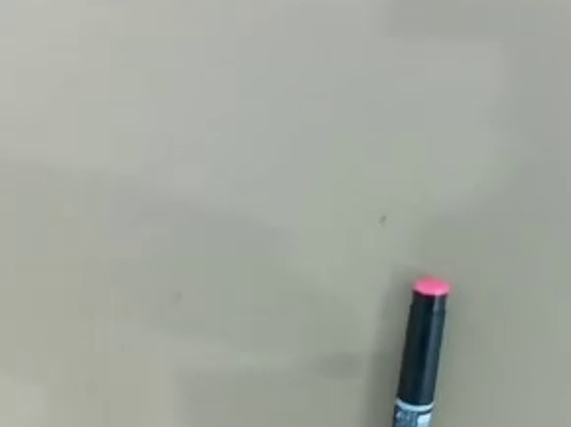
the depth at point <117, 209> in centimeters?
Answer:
19 cm
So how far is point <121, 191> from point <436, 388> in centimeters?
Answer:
10 cm
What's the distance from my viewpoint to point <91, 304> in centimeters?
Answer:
20 cm
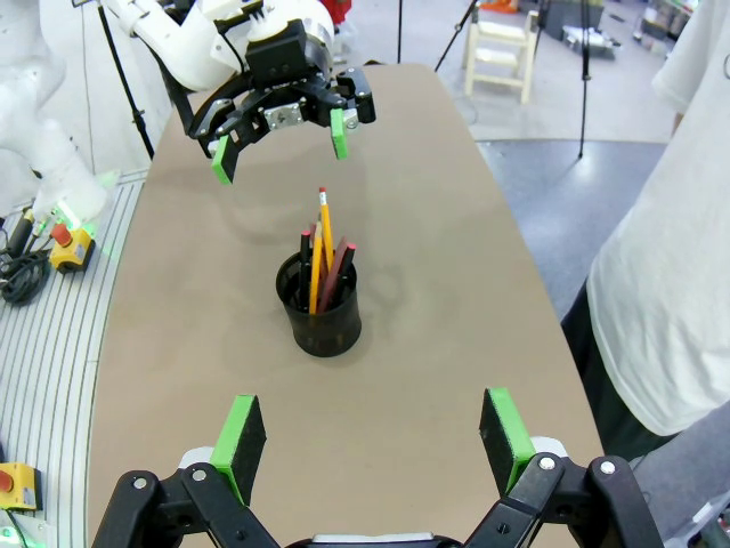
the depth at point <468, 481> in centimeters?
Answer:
38 cm
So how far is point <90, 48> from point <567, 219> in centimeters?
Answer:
202 cm
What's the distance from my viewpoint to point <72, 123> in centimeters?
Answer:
90 cm
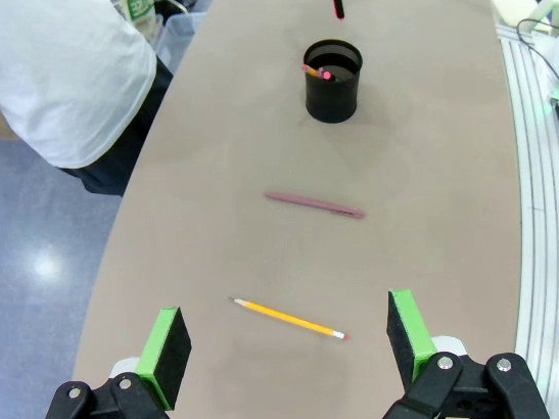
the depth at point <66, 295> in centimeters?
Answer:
148 cm
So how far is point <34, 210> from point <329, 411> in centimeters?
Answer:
187 cm
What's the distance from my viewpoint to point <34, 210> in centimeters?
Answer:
167 cm
